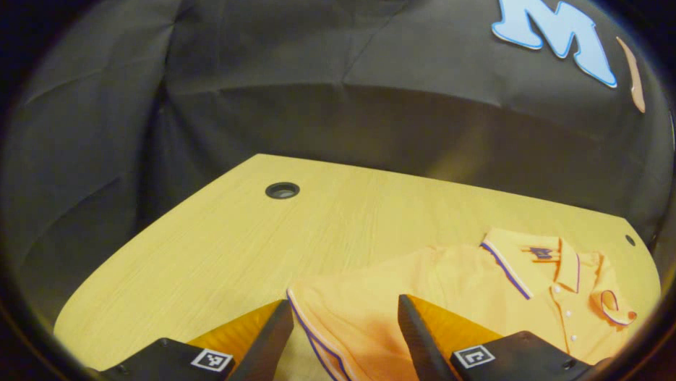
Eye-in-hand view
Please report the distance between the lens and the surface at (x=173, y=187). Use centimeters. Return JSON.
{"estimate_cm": 68.1}
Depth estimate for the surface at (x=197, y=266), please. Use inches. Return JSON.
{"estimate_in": 7.9}
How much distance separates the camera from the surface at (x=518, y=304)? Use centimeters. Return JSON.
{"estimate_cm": 15.1}
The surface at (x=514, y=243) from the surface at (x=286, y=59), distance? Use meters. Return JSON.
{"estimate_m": 0.559}
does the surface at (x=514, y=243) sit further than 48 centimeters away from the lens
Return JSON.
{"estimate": false}
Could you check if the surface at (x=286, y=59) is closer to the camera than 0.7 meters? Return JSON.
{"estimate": true}
